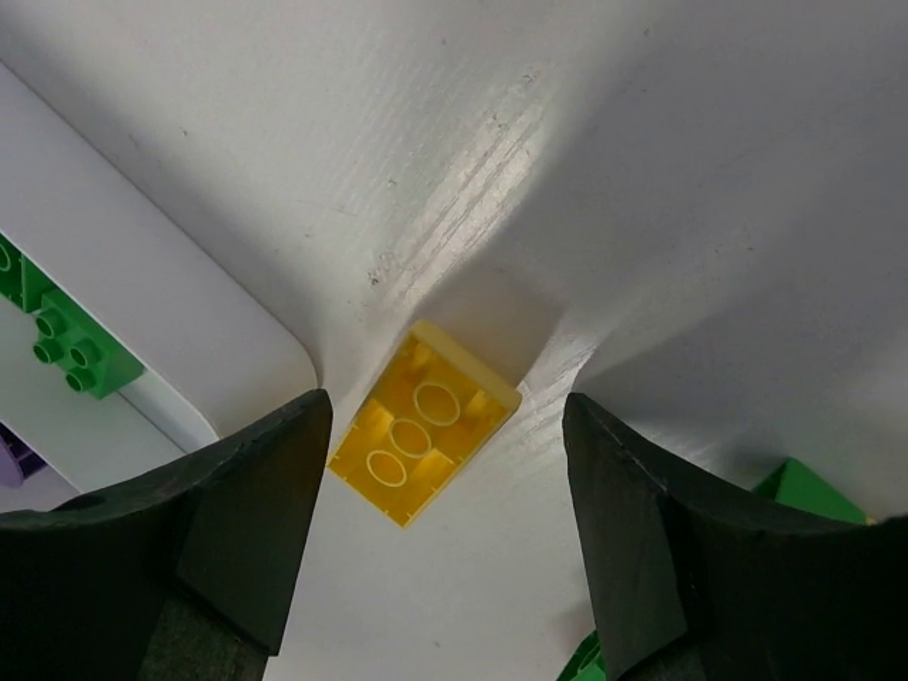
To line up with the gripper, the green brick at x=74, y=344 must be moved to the right in this image.
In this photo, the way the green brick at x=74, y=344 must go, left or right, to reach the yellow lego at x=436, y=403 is right.
